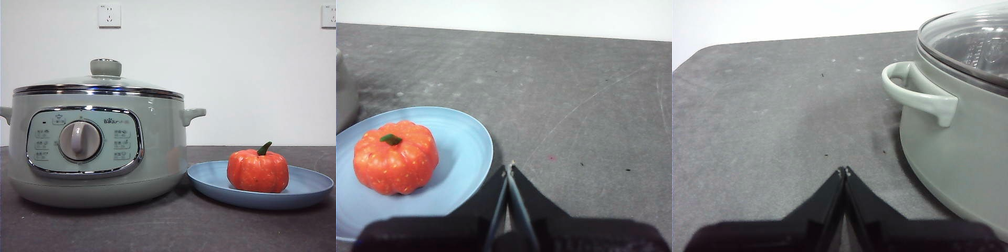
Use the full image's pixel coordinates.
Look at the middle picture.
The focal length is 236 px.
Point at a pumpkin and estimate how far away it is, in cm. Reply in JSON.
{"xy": [395, 157], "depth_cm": 22.5}
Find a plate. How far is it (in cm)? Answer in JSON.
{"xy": [464, 149], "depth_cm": 30.7}
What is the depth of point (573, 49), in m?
0.615
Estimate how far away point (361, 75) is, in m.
0.489
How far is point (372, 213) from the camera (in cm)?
23.5
